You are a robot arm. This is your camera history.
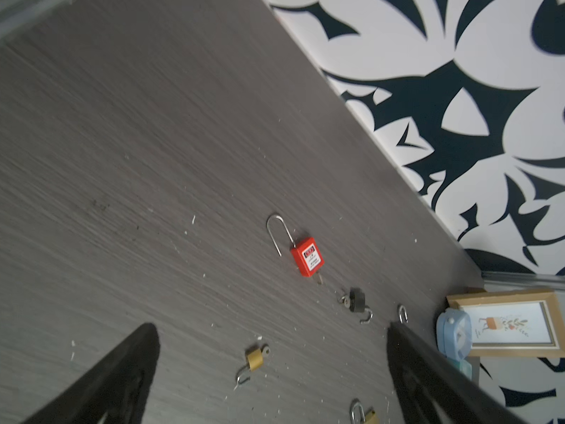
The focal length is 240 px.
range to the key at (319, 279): 16.1 inches.
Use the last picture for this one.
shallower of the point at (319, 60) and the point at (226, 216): The point at (226, 216).
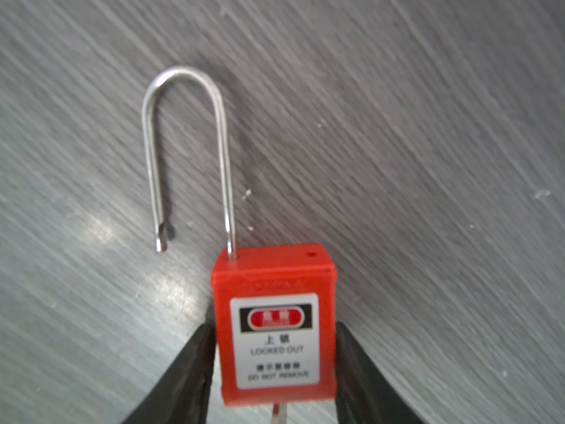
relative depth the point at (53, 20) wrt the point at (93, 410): -1.3 inches.
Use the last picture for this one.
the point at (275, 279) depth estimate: 2.9 inches.
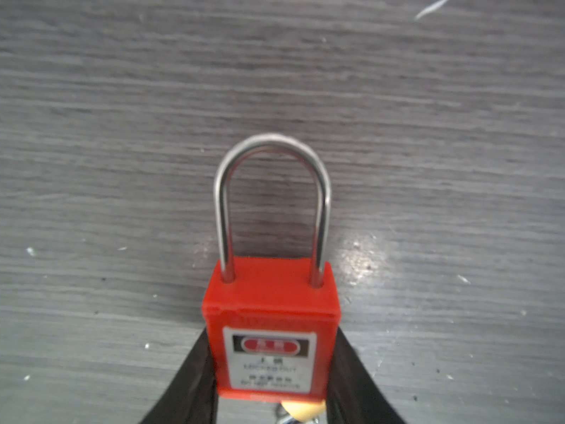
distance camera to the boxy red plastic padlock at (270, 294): 2.7 inches.
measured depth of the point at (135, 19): 2.4 inches.
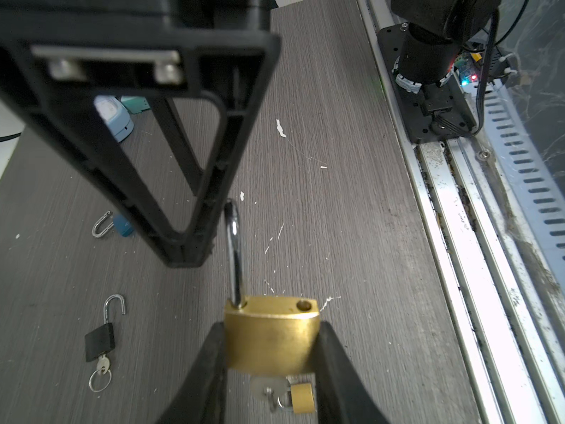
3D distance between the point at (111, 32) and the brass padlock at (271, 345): 3.8 inches.
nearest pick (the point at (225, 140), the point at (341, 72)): The point at (225, 140).
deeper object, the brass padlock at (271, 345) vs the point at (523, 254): The point at (523, 254).
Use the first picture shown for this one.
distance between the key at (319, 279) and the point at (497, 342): 21.2 inches.
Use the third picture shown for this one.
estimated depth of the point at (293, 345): 2.8 inches.
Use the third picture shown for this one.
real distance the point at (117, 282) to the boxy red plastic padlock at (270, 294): 2.6 inches.
